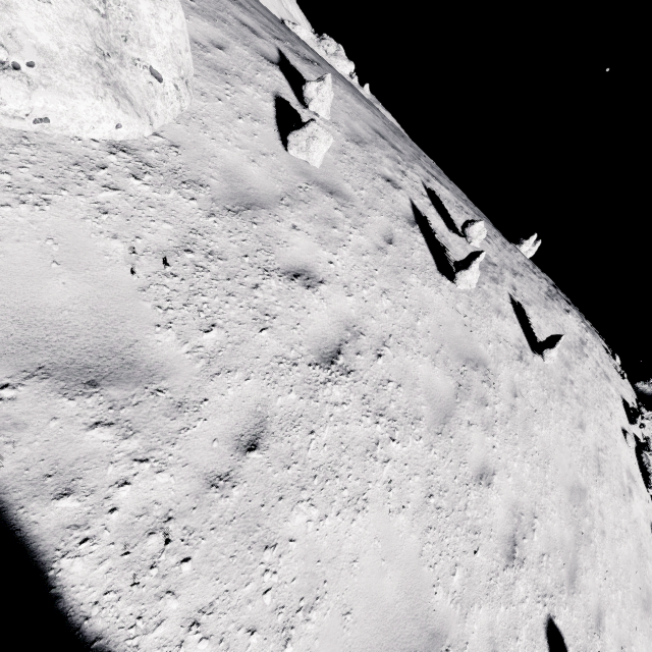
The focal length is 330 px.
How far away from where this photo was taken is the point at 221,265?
139 inches

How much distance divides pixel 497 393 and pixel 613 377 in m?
14.2

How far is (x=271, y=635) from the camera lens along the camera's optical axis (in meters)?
2.57

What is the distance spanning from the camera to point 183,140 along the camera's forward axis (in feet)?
12.8

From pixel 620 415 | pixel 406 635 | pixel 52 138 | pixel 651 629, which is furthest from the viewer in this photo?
pixel 620 415

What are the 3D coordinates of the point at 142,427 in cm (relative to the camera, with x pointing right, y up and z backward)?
(-143, -79, -253)

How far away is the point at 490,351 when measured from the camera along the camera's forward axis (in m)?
6.79

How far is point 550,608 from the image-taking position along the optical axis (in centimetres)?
501

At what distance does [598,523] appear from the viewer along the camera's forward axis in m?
7.38

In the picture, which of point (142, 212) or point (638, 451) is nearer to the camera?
point (142, 212)

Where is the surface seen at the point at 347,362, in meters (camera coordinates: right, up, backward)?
(0.28, -0.46, -4.15)

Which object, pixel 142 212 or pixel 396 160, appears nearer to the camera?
pixel 142 212

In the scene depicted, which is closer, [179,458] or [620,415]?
[179,458]

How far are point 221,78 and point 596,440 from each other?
1246 centimetres

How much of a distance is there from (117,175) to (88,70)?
0.90m

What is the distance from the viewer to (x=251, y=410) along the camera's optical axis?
10.3ft

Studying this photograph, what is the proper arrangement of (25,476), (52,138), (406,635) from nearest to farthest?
(25,476), (52,138), (406,635)

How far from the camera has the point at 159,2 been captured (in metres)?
3.79

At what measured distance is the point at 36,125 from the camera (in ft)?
9.37

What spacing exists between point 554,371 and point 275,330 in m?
8.81

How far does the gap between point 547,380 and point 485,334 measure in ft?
9.39

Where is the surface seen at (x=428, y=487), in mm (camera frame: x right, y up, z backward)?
(1319, -2080, -4199)

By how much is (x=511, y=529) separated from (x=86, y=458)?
5774 millimetres
